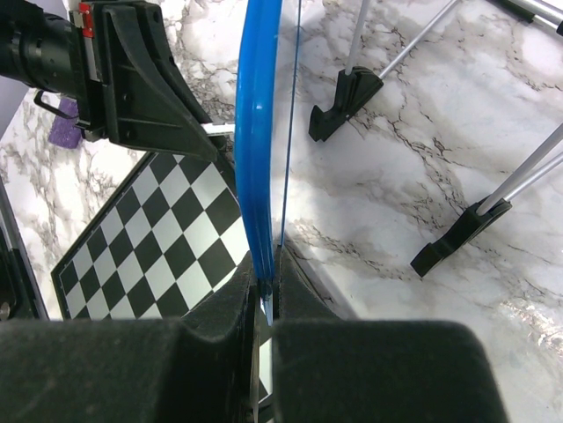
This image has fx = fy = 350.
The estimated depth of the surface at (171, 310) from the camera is 353 mm.
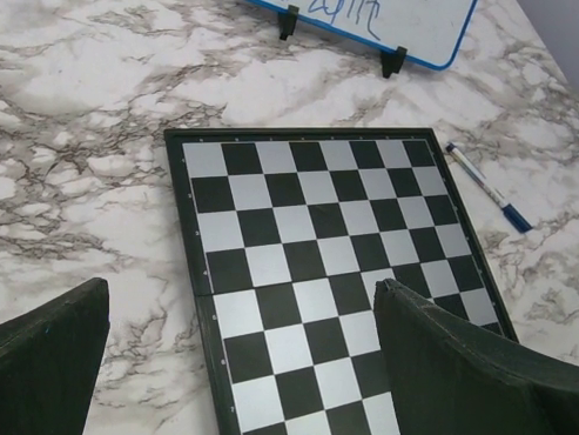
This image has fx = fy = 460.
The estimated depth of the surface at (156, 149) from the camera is 429 mm.
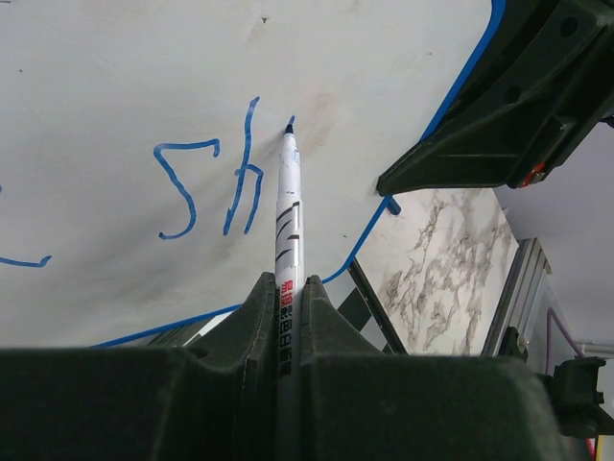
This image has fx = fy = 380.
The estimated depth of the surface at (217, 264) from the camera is 203 mm.
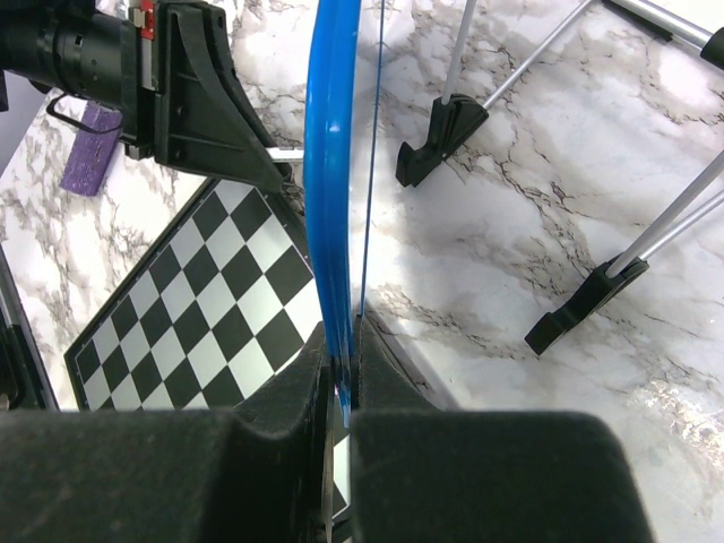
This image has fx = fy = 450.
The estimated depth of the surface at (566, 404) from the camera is 258 mm.
